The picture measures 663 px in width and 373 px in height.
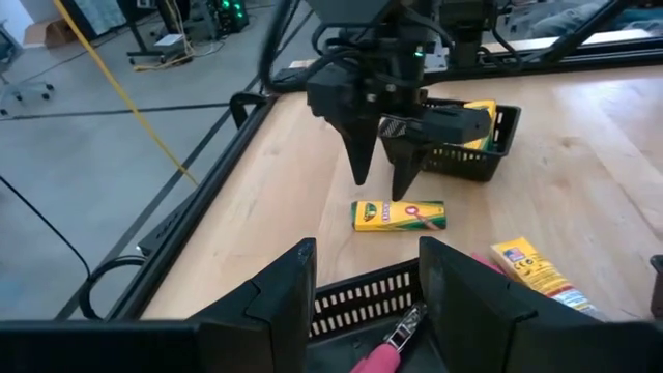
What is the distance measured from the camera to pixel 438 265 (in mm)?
89

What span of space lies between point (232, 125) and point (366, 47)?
2608 millimetres

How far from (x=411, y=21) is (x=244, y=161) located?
34.9 cm

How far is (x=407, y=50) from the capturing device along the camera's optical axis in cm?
27.1

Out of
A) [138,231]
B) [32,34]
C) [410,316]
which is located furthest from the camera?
[32,34]

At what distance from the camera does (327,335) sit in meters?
0.290

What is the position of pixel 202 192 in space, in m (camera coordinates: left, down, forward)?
(0.181, 0.003, 0.461)

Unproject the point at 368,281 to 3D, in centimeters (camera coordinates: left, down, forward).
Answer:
(-2.9, 7.7, 28.2)

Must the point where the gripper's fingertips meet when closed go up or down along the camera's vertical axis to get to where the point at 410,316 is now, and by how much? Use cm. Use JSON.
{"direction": "down", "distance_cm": 8.5}

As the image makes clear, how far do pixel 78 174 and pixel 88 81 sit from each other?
2.512 m

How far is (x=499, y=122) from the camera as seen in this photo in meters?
0.437

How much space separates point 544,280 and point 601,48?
22.22 inches

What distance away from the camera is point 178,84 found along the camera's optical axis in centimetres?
365.0

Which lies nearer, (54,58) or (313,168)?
(313,168)

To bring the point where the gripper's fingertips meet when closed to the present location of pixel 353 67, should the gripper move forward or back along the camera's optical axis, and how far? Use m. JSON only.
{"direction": "forward", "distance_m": 0.157}

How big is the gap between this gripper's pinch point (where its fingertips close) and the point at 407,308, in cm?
20.7

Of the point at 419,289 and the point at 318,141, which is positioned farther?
the point at 318,141

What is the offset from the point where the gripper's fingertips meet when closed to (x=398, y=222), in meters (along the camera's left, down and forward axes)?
(-0.060, 0.016, 0.257)

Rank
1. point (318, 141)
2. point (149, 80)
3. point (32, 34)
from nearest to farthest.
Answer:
point (318, 141) < point (149, 80) < point (32, 34)

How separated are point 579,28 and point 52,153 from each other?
357.8cm

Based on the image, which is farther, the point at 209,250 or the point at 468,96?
the point at 468,96

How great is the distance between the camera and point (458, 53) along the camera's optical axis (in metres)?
0.614

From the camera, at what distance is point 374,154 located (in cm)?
48.9

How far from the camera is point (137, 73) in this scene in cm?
423.3

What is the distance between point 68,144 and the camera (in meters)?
2.893

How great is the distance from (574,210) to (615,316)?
0.121 meters

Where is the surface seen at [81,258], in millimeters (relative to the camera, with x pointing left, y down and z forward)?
(1258, 340, 1650)
